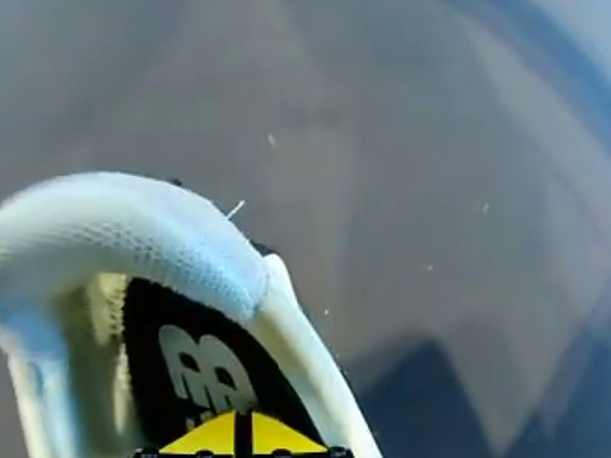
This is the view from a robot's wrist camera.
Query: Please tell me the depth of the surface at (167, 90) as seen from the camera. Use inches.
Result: 7.3 inches
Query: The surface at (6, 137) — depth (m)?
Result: 0.162 meters
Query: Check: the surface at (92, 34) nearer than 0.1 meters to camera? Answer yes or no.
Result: no
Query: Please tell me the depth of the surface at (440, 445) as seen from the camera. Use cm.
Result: 16.1 centimeters
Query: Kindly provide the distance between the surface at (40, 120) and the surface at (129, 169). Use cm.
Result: 6.4 centimeters
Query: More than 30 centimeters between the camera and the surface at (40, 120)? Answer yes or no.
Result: no
